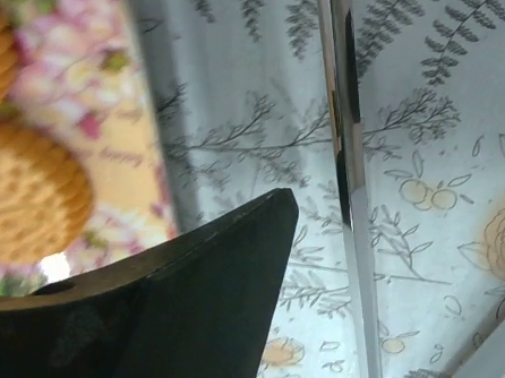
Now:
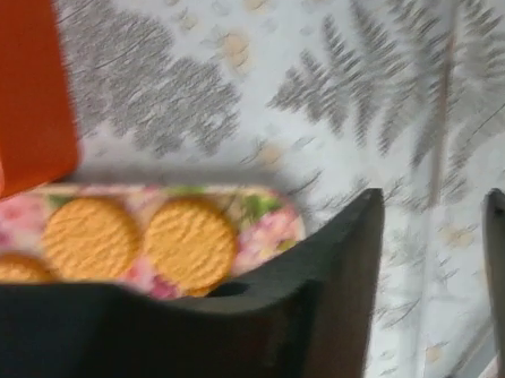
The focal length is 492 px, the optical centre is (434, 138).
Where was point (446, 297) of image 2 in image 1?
[414, 277]
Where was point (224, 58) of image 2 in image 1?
out of view
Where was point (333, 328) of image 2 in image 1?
on the gripper
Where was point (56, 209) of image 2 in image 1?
out of view
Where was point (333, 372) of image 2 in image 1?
on the gripper
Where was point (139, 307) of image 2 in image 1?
on the gripper
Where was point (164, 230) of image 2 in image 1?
out of view
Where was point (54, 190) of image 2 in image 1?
out of view
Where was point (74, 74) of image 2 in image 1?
out of view
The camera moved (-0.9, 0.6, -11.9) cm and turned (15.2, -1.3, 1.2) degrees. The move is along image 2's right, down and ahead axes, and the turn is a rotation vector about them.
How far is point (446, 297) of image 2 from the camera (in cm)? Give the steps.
Same point in image 1: (414, 277)
Lens distortion: small
Corrected for the turn = (414, 277) rotated by (-15.2, 1.3, -1.2) degrees = (428, 434)
Parallax in y = 434 - 297 = 137 px
Pixels from centre = 434 - 138 = 296 px
Depth = (focal length * move down - pixels from centre * move ahead) / parallax = (492 * 0.6 - 296 * (-11.9)) / 137 = (295.2 - (-3522.4)) / 137 = 3817.6 / 137 = 27.9 cm
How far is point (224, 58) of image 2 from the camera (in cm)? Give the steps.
Same point in image 1: out of view, so can't triangulate
Depth ~ 24.6 cm
